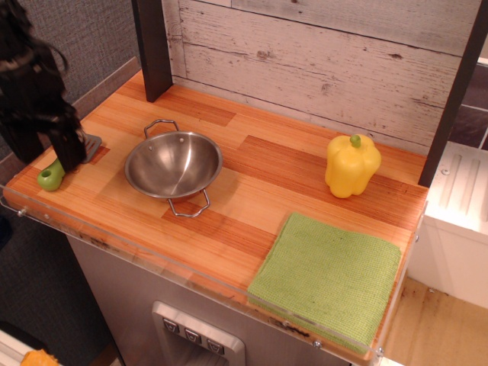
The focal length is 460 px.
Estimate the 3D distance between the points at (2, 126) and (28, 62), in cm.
8.0
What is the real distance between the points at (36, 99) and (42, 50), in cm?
4.2
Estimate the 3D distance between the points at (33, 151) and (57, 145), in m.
0.069
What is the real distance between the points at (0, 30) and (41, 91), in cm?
6.2
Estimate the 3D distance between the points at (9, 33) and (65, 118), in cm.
8.0
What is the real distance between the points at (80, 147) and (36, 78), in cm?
7.3
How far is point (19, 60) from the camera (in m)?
0.380
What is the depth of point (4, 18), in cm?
36.2
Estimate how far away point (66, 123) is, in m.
0.408
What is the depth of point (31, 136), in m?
0.460
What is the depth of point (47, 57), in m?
0.409
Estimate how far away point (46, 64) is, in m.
0.409
